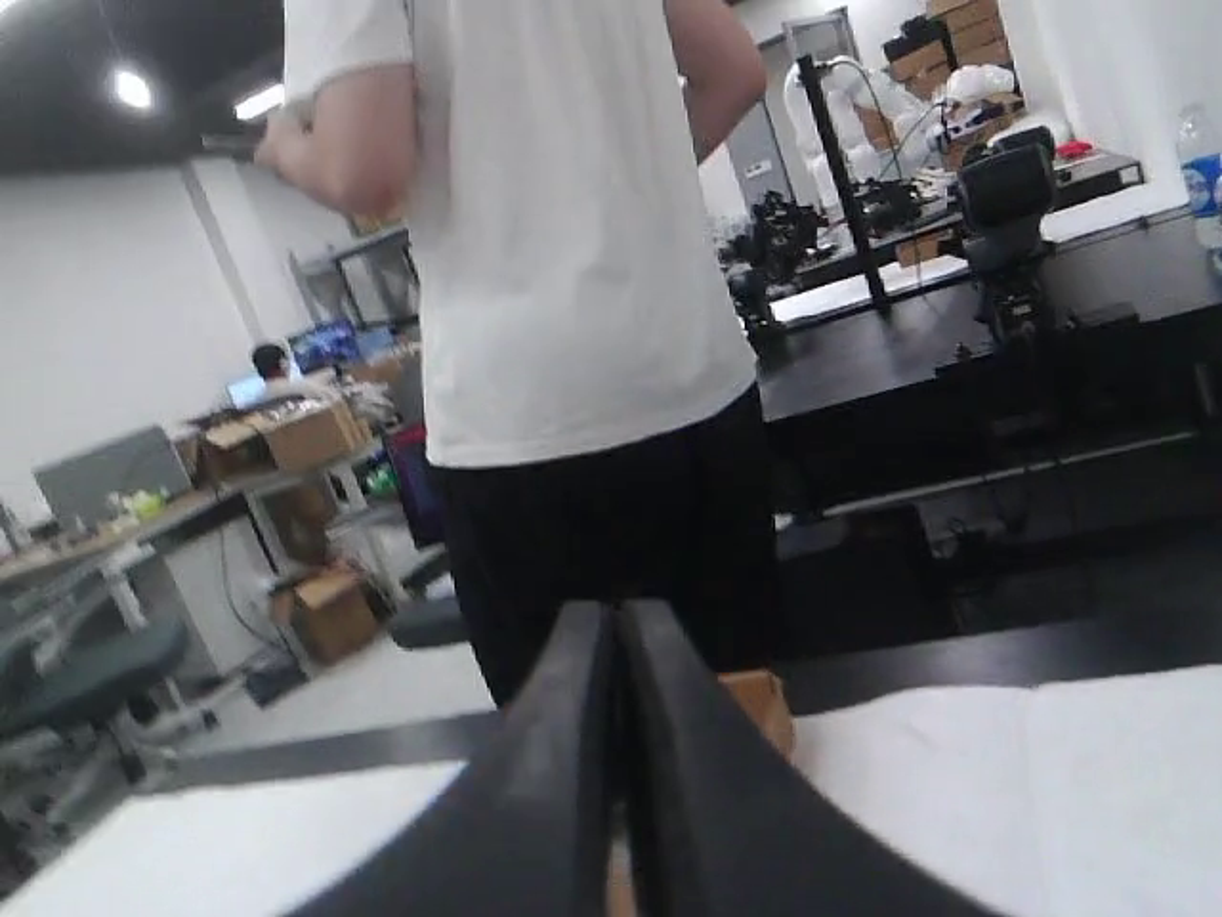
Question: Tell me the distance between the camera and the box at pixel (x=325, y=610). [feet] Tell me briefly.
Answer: Looks like 11.2 ft.

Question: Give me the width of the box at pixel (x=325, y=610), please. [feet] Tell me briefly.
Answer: Roughly 0.9 ft.

